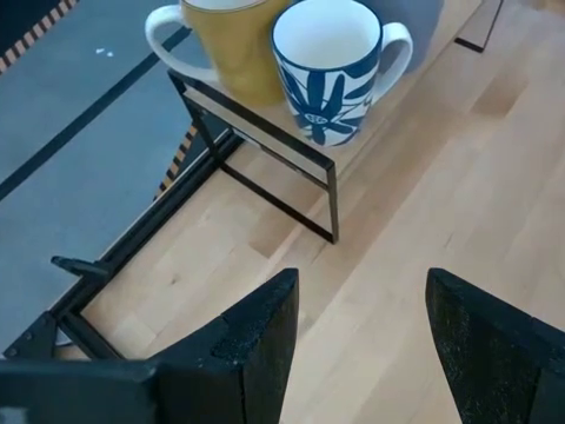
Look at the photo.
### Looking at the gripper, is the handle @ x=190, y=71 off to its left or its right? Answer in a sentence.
To grasp the handle @ x=190, y=71, the jaws have to slide left.

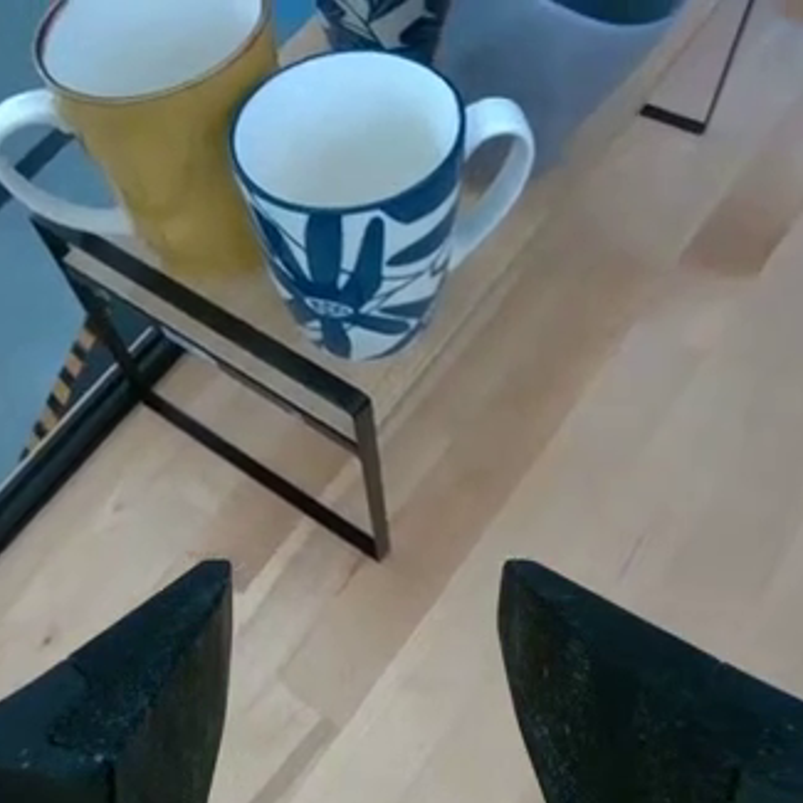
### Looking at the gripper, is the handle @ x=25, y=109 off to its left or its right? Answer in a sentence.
To grasp the handle @ x=25, y=109, the jaws have to slide left.

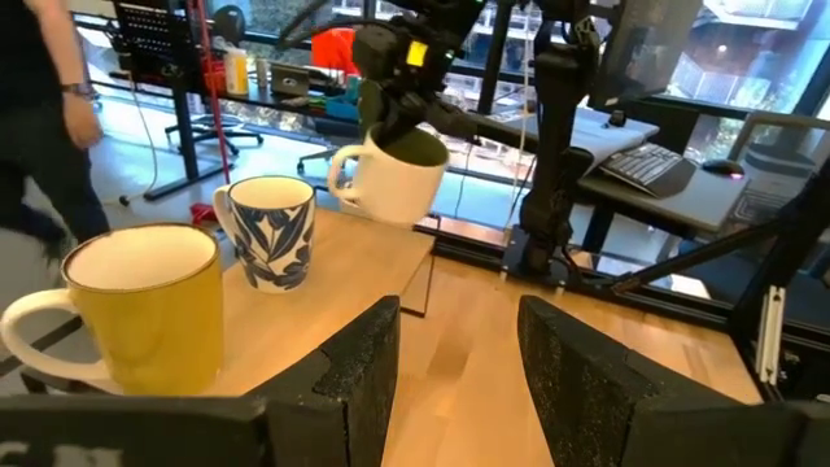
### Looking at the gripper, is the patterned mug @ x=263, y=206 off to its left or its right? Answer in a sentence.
To grasp the patterned mug @ x=263, y=206, the jaws have to slide left.

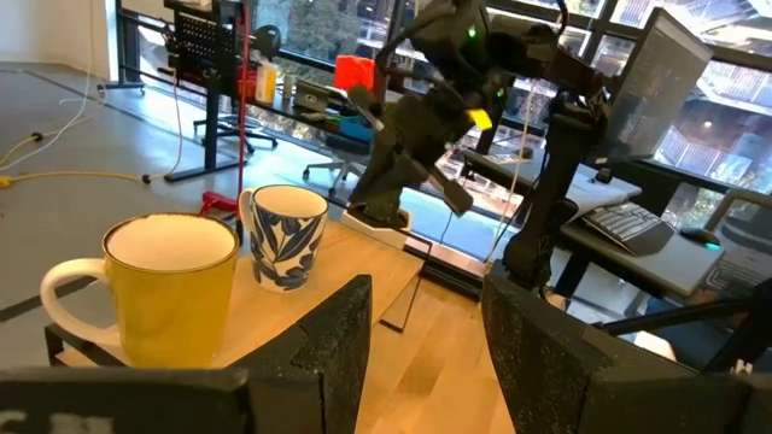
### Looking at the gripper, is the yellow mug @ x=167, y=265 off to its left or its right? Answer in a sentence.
To grasp the yellow mug @ x=167, y=265, the jaws have to slide left.

